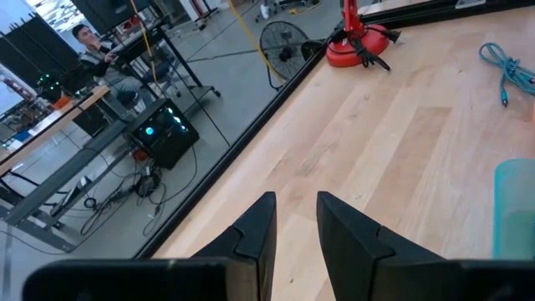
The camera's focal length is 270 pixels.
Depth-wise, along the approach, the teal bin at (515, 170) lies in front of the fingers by 0.17m.
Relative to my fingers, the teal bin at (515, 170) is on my right.
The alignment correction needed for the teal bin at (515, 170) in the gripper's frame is 0.26m right and 0.06m down.
